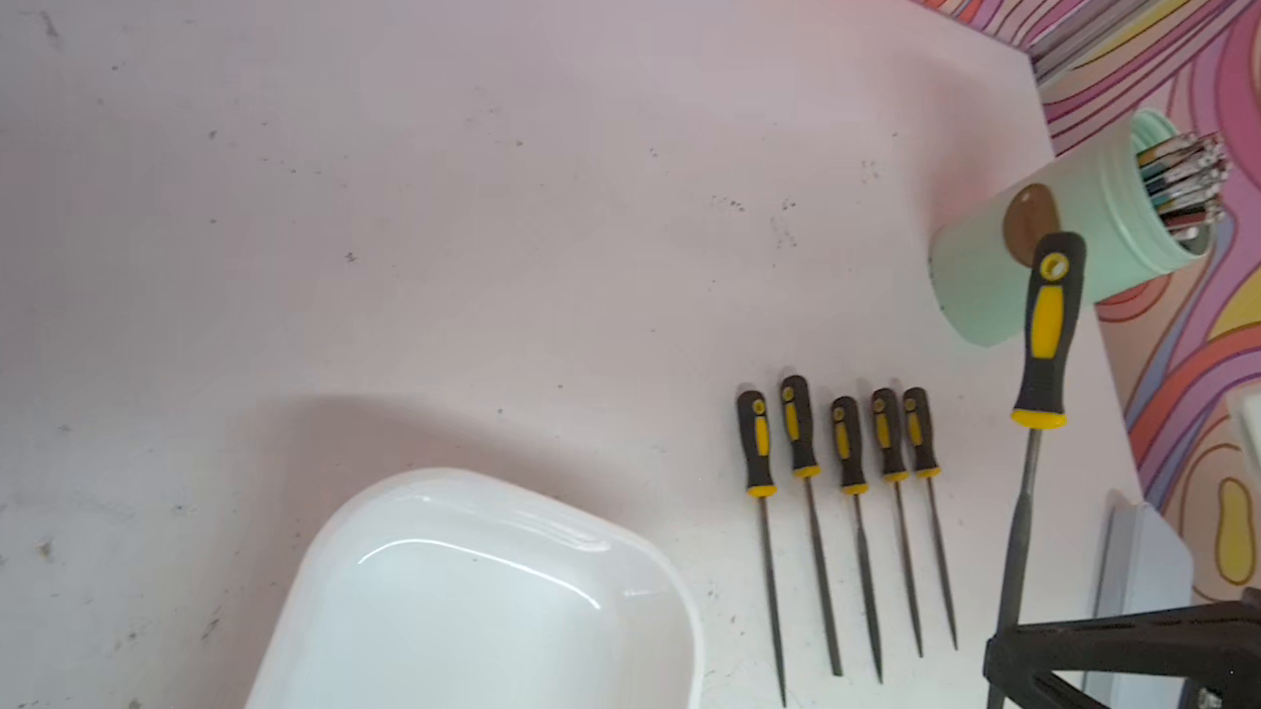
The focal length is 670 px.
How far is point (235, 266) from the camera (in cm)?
28.9
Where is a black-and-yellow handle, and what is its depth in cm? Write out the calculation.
Location: (752, 410)
Endpoints: (749, 390), (764, 497)
Span in pixels = √((764 − 749)² + (497 − 390)²) = 108 px
True span ≈ 6.2 cm
Distance from the camera = focal length × true span / span in pixels = 670 × 6.2 / 108 = 38.5 cm
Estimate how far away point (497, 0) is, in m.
0.39
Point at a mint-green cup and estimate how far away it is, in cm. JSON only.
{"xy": [1090, 179], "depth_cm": 44.1}
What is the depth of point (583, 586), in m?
0.33
